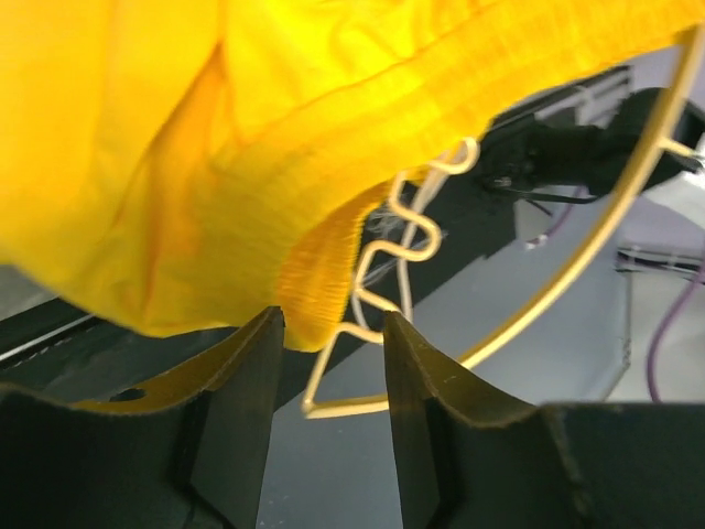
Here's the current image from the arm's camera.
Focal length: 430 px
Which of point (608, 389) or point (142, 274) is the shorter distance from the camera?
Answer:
point (142, 274)
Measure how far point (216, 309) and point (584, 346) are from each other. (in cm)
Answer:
67.1
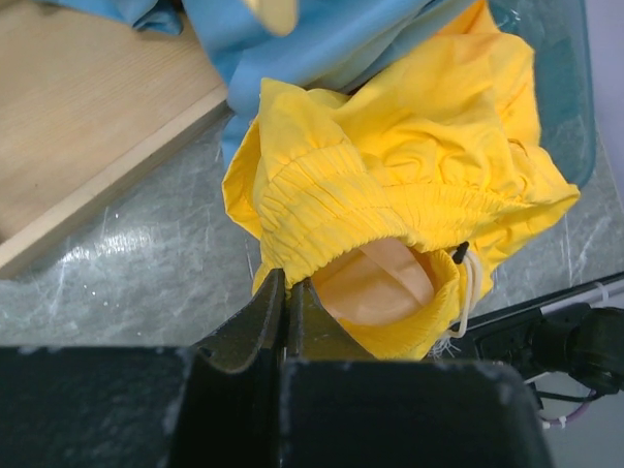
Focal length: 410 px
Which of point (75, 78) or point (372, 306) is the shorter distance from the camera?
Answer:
point (372, 306)
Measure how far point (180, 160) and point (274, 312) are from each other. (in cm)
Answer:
38.0
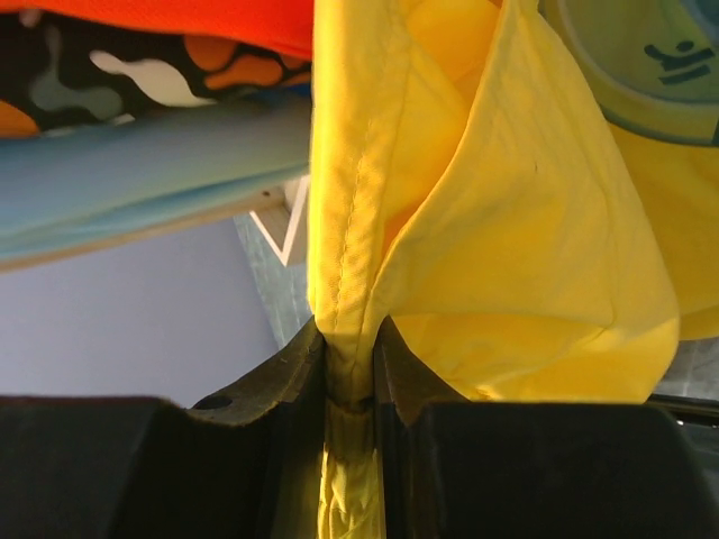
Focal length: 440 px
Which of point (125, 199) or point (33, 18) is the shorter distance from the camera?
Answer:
point (33, 18)
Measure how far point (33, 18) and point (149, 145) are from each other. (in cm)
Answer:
6.8
